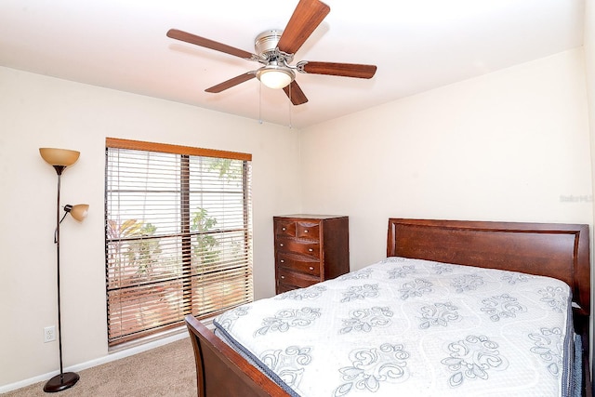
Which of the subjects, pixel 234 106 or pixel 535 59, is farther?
pixel 234 106

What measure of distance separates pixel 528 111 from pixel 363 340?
2324 millimetres

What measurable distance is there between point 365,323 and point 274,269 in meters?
2.60

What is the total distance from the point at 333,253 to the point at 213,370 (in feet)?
7.02

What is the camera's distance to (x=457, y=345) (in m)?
1.20

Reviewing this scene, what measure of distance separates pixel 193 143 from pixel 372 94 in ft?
6.53

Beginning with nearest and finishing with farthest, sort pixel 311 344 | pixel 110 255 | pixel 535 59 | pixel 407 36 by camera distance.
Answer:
1. pixel 311 344
2. pixel 407 36
3. pixel 535 59
4. pixel 110 255

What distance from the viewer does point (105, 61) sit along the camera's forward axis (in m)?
2.19

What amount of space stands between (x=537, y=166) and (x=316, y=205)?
243cm

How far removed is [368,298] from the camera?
5.90 ft

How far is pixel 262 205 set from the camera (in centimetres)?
382

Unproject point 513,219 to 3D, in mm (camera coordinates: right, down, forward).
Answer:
(1800, 178, 2416)

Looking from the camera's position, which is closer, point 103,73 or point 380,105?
point 103,73

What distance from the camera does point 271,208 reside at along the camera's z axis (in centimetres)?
391

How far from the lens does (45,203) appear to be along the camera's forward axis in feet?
7.89

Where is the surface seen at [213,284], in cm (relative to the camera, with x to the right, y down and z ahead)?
(-99, 101, 340)

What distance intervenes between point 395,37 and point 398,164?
148 cm

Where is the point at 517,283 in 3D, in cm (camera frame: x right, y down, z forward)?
(151, 58, 199)

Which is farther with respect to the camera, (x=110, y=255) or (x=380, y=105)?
(x=380, y=105)

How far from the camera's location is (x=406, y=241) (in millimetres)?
2971

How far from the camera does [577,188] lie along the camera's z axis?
2135mm

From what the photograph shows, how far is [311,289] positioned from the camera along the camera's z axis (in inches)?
78.1

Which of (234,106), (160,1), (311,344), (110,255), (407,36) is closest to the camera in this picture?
(311,344)
